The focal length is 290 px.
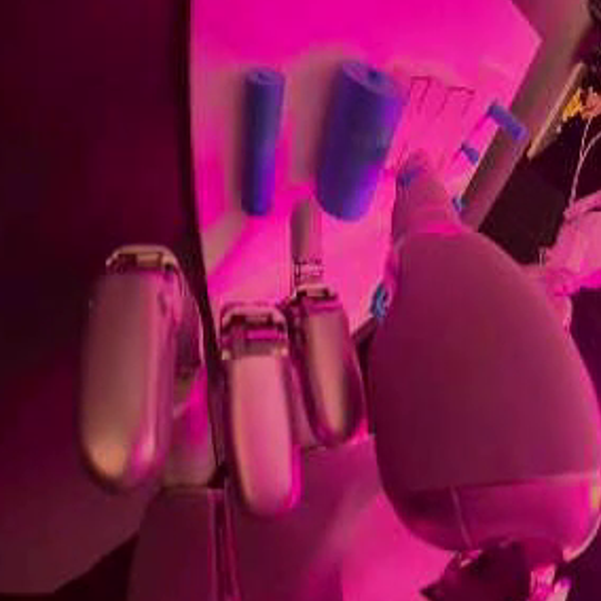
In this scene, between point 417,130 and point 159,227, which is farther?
point 417,130

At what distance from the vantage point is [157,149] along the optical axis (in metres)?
0.097

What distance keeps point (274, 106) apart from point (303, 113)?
0.035 meters

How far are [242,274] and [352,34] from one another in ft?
0.389

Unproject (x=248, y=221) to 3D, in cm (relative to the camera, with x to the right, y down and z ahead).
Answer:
(-2.8, -3.2, 14.7)

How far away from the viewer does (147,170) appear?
10.0 centimetres

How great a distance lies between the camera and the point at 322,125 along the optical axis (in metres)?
0.134

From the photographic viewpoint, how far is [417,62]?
138 mm

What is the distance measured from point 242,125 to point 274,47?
2.8cm

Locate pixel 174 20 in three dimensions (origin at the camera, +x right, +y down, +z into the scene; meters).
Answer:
(-0.044, -0.068, 0.070)

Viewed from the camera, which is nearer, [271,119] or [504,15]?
[271,119]

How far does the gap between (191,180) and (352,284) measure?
0.209m

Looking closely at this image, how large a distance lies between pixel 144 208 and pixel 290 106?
7.1 cm

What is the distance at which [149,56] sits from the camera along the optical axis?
0.241 ft

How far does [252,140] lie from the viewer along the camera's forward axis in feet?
0.333

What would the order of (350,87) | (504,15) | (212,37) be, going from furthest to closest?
(504,15) → (350,87) → (212,37)

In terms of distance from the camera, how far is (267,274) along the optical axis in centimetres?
18.6

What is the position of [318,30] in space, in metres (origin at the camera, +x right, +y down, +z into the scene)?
(0.003, -0.088, 0.097)

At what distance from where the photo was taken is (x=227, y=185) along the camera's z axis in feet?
0.406

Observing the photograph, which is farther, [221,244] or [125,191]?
[221,244]

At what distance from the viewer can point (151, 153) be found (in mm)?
96

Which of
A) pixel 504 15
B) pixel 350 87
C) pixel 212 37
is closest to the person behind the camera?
pixel 212 37
